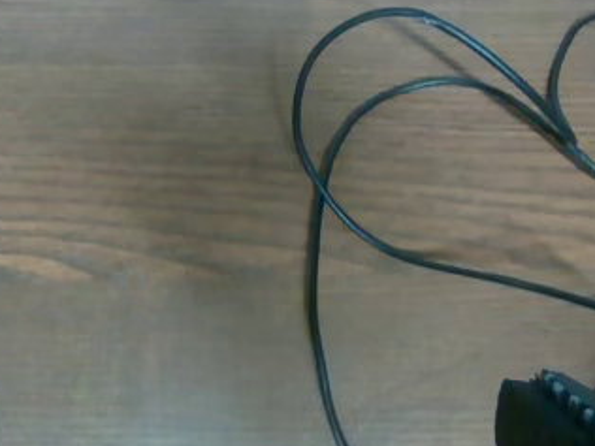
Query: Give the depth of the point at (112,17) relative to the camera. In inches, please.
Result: 15.6 in
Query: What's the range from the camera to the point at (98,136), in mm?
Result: 369 mm
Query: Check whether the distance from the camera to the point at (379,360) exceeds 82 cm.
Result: No
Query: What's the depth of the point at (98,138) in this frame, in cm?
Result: 36.9 cm
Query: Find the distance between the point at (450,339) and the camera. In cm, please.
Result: 35.0 cm
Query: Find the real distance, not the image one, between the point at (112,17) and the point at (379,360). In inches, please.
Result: 10.9 in
